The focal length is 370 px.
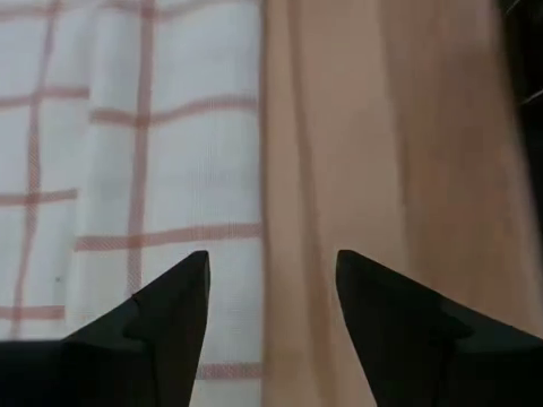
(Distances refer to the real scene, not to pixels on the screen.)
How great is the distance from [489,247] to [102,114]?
196 mm

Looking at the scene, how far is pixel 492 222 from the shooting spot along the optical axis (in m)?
0.162

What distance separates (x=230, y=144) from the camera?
180 millimetres

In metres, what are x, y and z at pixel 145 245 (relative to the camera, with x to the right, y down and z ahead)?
(-0.062, 0.021, 0.175)

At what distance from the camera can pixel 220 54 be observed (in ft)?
0.618

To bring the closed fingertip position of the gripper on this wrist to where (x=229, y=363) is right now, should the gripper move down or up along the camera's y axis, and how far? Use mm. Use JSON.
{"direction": "down", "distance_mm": 52}

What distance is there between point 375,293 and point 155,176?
130mm

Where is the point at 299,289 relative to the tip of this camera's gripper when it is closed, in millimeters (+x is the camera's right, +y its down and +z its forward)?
(10, 18, 55)

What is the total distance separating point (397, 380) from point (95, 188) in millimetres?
164

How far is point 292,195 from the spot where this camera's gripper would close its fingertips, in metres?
0.068

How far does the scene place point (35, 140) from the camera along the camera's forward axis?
19.0 cm

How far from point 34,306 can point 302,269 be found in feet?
0.443

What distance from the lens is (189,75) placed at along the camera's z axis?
188 millimetres

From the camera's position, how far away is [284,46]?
0.610ft

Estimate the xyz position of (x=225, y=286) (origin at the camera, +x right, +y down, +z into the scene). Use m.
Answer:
(-0.021, 0.039, 0.168)

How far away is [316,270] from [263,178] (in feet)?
0.163

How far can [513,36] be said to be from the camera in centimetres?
17.3

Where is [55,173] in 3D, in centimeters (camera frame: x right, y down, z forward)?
(-11.5, -1.6, 18.6)

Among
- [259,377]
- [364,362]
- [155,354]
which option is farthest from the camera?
[259,377]

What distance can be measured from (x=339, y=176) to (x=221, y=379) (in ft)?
0.349

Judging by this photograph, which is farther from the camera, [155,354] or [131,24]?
[131,24]

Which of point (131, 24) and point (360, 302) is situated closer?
point (360, 302)

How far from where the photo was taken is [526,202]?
16.2 cm

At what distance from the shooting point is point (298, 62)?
0.602 feet

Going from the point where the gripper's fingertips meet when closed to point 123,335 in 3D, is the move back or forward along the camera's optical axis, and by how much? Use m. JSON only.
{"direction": "back", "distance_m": 0.053}

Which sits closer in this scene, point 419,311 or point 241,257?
point 419,311

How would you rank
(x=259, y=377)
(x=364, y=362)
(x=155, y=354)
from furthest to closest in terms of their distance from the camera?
(x=259, y=377) → (x=364, y=362) → (x=155, y=354)
